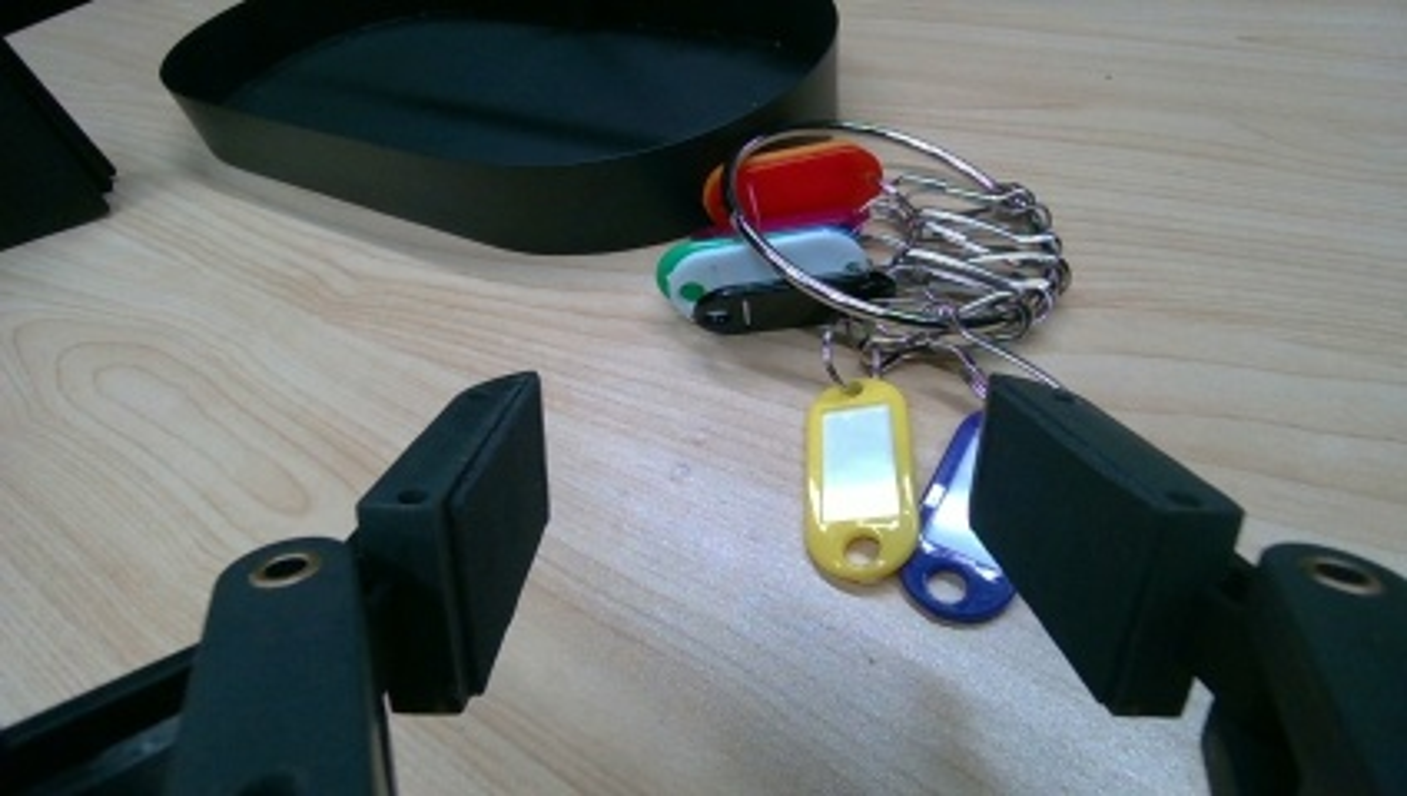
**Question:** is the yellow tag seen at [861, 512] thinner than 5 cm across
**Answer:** yes

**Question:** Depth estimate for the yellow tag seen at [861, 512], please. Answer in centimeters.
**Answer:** 13.7

